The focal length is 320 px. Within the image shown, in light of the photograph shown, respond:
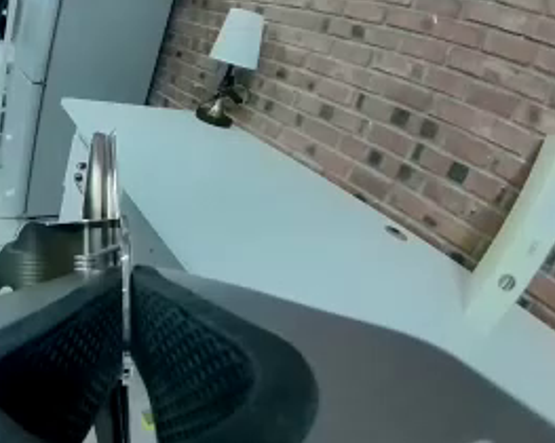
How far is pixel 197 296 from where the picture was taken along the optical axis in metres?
0.098

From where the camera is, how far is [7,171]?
3.773 feet

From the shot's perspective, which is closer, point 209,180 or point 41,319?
point 41,319

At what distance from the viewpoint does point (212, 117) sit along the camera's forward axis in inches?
39.62

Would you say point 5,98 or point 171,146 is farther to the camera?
point 5,98

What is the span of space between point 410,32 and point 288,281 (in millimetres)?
677

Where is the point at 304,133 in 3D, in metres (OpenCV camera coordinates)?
(0.090, -0.252, 0.979)

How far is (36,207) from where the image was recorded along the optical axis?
1180 millimetres

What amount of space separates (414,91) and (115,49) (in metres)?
1.046

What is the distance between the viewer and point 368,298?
0.550 metres

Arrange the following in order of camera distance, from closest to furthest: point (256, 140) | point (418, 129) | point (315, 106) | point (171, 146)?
point (171, 146), point (418, 129), point (315, 106), point (256, 140)

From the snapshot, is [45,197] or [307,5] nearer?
[307,5]

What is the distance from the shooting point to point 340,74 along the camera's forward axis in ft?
2.890

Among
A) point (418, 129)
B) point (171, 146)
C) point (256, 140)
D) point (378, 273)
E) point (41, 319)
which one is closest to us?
point (41, 319)

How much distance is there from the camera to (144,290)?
10.1 centimetres

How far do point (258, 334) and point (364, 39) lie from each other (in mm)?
925

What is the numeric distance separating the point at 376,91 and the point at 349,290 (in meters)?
0.538

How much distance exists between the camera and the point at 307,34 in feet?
2.950

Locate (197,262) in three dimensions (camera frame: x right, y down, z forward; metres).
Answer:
(-0.104, 0.058, 0.443)

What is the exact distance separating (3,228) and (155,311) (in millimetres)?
1464

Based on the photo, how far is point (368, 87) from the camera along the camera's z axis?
85.2 centimetres

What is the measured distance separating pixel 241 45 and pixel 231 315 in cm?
96.3

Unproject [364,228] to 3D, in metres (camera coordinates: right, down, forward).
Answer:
(0.189, 0.019, 0.774)
